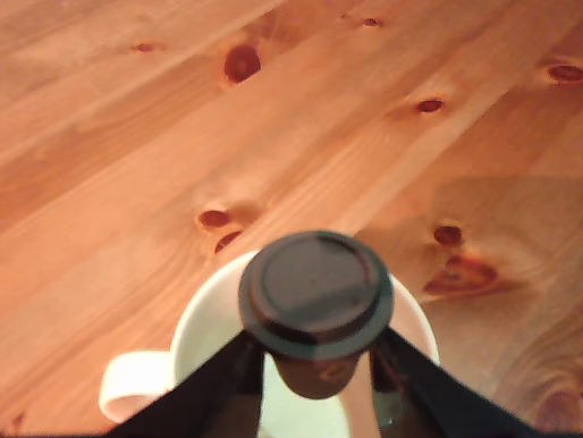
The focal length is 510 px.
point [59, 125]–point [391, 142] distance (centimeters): 20
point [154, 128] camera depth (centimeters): 31
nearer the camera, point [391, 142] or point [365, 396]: point [365, 396]
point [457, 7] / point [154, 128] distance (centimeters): 24
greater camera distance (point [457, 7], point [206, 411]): point [457, 7]
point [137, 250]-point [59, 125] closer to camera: point [137, 250]
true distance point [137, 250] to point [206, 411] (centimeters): 19
